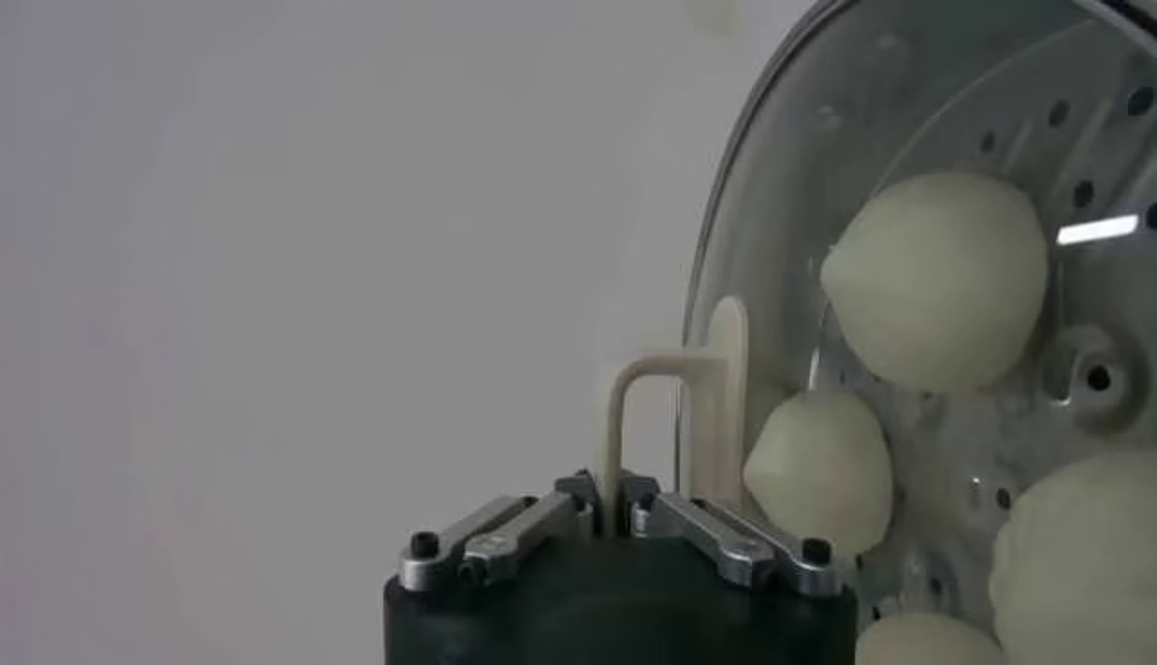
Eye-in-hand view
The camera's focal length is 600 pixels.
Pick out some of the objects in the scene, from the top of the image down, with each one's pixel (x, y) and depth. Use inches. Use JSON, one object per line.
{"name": "white steamed bun", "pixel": [939, 282], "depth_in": 7.0}
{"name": "white steamed bun", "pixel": [818, 467], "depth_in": 9.9}

